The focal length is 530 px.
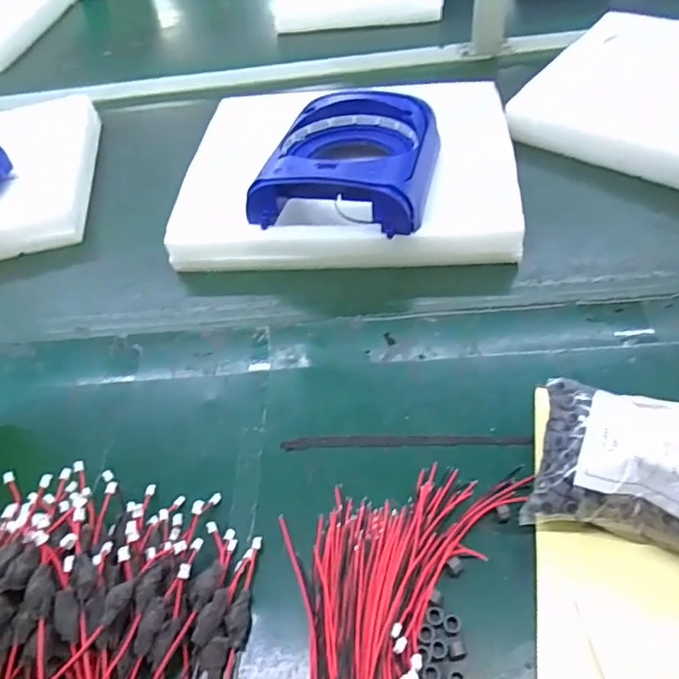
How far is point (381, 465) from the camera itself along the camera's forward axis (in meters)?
0.383

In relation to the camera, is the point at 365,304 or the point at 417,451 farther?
the point at 365,304

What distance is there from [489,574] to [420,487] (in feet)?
0.225

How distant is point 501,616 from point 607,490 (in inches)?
3.87

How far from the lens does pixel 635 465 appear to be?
12.20 inches

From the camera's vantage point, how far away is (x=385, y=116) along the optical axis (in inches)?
22.88

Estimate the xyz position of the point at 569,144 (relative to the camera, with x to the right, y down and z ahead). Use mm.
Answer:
(262, -223, 600)

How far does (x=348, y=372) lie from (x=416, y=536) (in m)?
0.146

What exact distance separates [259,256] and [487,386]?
0.836 ft

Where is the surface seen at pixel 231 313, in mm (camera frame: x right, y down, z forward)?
(-104, -25, 507)

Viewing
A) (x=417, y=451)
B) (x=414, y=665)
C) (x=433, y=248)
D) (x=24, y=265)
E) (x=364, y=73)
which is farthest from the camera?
(x=364, y=73)

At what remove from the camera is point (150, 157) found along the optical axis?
0.719 meters

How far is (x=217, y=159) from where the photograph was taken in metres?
0.585

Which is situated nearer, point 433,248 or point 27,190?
point 433,248

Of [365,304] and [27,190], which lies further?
[27,190]

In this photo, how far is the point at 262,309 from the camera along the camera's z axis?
50.6 centimetres

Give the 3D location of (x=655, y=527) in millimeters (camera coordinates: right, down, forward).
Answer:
(190, 113, 315)

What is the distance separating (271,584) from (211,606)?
0.137ft

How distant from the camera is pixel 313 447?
15.66 inches

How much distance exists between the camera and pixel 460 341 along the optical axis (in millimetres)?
448

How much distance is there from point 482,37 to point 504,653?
754mm

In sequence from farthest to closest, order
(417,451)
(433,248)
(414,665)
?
(433,248) → (417,451) → (414,665)

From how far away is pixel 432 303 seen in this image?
1.584ft
